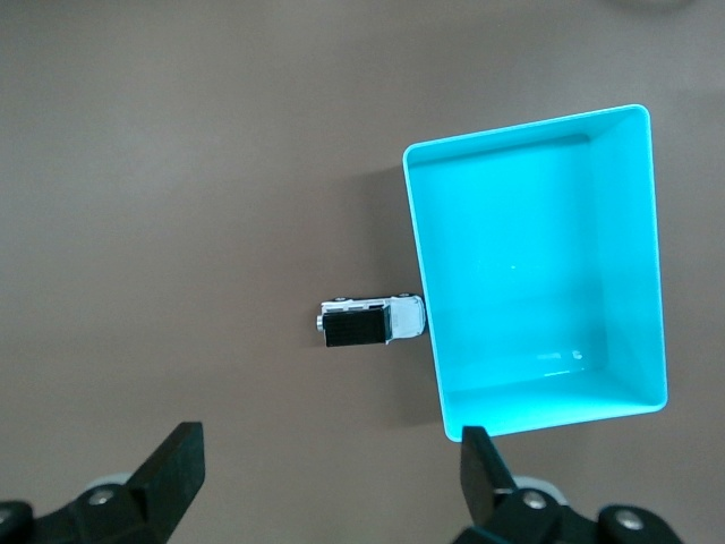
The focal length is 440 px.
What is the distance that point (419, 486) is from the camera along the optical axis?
599 millimetres

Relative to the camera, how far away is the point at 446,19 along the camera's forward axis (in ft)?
1.643

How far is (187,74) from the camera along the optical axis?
515mm

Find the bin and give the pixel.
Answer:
(431, 294)

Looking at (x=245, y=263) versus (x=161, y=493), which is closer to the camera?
(x=161, y=493)

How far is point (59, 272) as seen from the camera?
557mm

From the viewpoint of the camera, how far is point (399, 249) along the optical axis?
1.793ft

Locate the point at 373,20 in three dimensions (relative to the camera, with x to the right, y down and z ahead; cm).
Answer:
(0.9, -29.2, 50.2)

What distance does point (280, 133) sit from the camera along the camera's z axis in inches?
20.65

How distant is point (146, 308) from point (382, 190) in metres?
0.337

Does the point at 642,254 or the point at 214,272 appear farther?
the point at 214,272

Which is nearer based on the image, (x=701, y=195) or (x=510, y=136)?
(x=510, y=136)

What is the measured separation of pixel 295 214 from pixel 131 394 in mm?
329

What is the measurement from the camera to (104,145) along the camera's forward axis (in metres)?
0.530

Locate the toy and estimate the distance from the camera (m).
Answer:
(368, 321), 0.510 m

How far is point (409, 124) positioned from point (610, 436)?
48.7cm

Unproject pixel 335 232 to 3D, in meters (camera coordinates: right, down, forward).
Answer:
(-0.036, -0.051, 0.544)

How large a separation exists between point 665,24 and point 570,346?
39.3 centimetres

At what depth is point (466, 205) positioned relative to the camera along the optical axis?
536 millimetres
